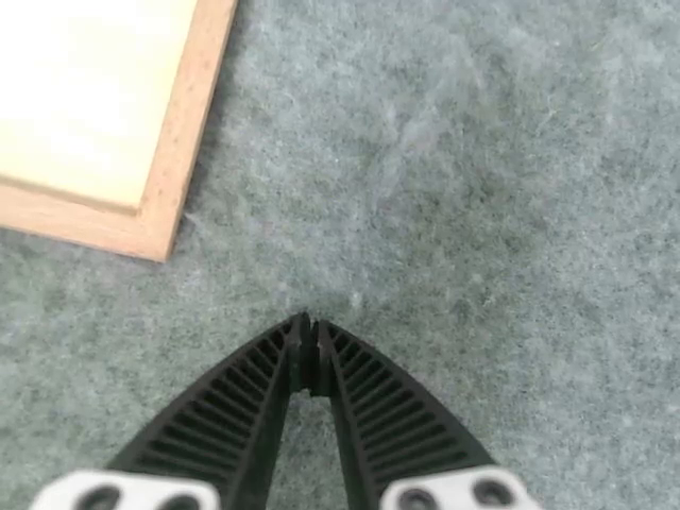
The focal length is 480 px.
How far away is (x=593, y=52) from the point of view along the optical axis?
174mm

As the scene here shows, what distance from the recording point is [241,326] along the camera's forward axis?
133mm

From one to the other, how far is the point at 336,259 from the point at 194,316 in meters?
0.042

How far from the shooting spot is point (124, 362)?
12.6 cm

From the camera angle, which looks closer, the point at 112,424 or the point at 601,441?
the point at 112,424

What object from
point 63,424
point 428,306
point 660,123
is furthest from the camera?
point 660,123

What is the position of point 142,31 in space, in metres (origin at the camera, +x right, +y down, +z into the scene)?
(-0.054, -0.061, 0.136)

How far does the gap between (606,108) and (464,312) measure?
3.66 inches

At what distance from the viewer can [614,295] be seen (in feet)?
0.547

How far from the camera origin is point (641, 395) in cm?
16.5

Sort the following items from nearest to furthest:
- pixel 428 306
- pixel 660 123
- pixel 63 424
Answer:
pixel 63 424
pixel 428 306
pixel 660 123

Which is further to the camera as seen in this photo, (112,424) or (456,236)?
(456,236)

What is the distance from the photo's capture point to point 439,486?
0.073 metres

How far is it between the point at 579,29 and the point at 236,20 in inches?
4.77

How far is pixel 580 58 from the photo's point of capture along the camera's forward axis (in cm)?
17.3

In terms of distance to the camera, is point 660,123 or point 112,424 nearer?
point 112,424

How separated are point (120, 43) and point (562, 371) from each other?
6.57 inches

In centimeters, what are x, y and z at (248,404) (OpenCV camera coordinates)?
(-1.8, 3.2, 9.9)

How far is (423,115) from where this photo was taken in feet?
0.505

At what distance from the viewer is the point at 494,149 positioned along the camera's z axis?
0.160 meters

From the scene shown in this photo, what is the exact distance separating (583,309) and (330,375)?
0.323 ft

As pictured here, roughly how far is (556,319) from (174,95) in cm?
13.7

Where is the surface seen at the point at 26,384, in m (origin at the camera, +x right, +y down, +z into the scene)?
(-0.077, 0.034, 0.121)
